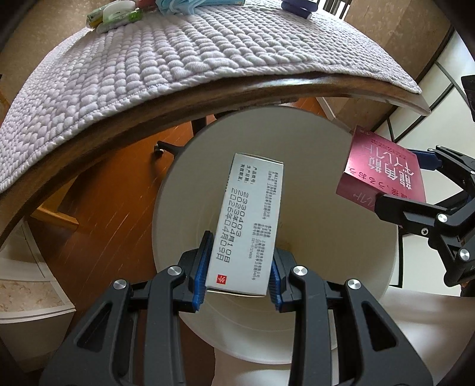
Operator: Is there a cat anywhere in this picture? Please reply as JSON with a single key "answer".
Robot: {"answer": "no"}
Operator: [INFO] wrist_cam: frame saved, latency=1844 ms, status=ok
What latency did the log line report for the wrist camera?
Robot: 1844 ms
Operator: Estimate depth: the white medicine box at (249, 225).
Robot: 9.1 centimeters
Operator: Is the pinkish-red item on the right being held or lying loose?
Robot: It is being held by the black gripper on the right.
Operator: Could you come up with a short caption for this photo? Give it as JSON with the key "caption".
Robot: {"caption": "Robot grippers at work beside a table with a white textured cover"}
